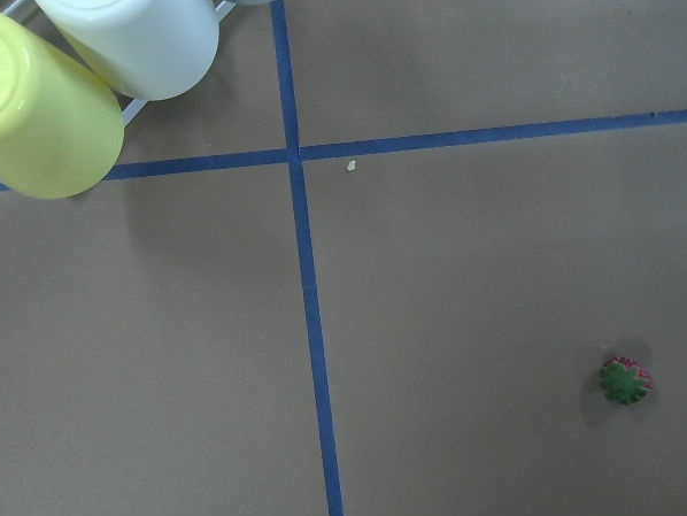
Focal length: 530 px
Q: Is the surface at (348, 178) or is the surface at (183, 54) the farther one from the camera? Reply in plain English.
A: Of the two, the surface at (348, 178) and the surface at (183, 54), the farther is the surface at (348, 178).
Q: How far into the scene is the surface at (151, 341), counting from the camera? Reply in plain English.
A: The depth of the surface at (151, 341) is 0.362 meters.
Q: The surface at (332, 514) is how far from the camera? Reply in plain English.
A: The distance from the camera to the surface at (332, 514) is 0.365 meters.
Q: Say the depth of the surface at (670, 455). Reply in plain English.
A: The camera is separated from the surface at (670, 455) by 0.381 meters.
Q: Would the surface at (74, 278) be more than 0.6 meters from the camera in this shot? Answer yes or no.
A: no
